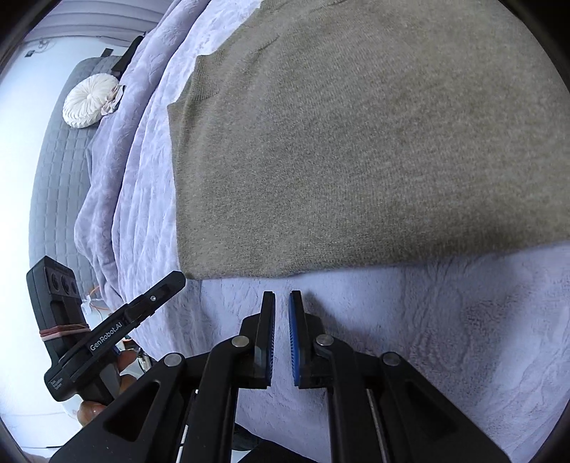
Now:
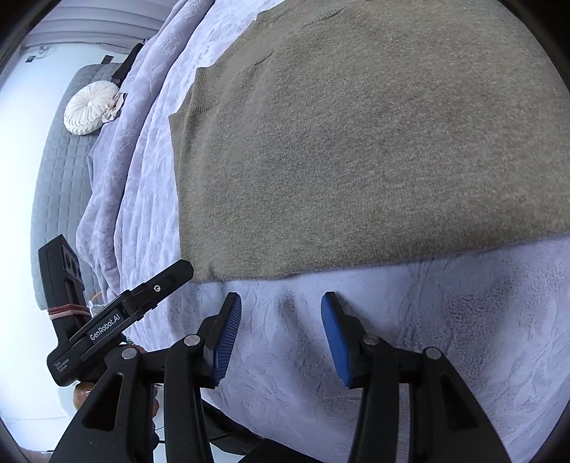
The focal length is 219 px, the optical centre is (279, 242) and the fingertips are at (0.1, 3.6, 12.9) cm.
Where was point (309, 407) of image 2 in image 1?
[313, 414]
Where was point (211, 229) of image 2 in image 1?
[210, 223]
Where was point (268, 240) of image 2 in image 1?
[271, 235]
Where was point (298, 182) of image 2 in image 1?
[305, 173]
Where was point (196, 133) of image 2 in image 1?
[195, 122]
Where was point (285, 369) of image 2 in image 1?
[288, 374]
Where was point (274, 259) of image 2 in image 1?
[278, 257]
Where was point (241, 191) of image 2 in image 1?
[242, 183]
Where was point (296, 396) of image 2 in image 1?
[300, 402]
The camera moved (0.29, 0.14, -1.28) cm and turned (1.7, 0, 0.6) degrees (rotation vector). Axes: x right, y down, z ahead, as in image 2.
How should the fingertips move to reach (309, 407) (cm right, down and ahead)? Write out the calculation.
In image 1: (313, 414)
Lens distortion: too large to triangulate
Depth by eye ≈ 12.5 cm
Right of the camera ≈ 2.2 cm
Down from the camera ≈ 12.0 cm
Offset = (right, down, depth) - fingertips = (2.2, 12.0, 12.5) - (0.1, 3.6, 12.9) = (2.1, 8.4, -0.4) cm
Would the fingertips close on that exact spot? no
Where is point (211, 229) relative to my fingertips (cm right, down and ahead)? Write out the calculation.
In image 1: (210, 223)
Lens distortion: small
Without the rotation = (210, 223) rotated by (-1.7, 0, -0.6) degrees = (210, 230)
Disparity in x = 210 - 211 = -1 px, too small to triangulate
Depth by eye ≈ 19.6 cm
Right of the camera ≈ -6.3 cm
Down from the camera ≈ -1.2 cm
Offset = (right, down, depth) - fingertips = (-6.3, -1.2, 19.6) - (0.1, 3.6, 12.9) = (-6.4, -4.8, 6.7) cm
Would the fingertips close on that exact spot? no
